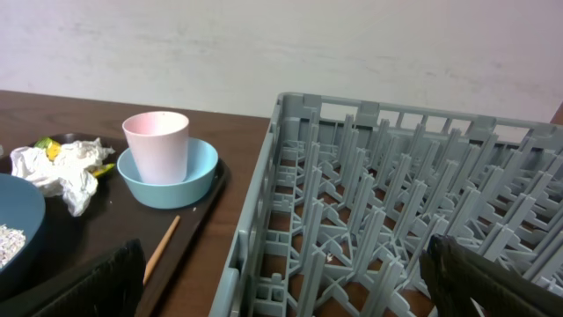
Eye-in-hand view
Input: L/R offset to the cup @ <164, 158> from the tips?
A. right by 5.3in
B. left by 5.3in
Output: B
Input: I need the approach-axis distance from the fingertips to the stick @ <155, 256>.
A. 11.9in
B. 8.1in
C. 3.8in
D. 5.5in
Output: D
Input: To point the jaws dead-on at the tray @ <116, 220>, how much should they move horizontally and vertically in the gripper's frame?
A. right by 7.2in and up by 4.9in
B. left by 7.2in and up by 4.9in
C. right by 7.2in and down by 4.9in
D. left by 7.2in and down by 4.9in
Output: D
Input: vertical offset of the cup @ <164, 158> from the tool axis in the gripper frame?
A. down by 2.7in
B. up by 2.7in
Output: A
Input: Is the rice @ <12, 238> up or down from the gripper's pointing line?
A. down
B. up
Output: A
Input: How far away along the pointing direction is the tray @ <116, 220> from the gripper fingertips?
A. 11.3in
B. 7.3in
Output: B
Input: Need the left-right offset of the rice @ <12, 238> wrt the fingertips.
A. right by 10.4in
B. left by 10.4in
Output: B
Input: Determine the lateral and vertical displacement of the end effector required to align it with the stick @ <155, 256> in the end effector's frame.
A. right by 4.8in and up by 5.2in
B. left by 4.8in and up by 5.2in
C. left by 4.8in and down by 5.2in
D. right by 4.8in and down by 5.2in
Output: C
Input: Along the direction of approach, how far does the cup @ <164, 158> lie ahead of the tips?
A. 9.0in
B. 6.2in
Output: A
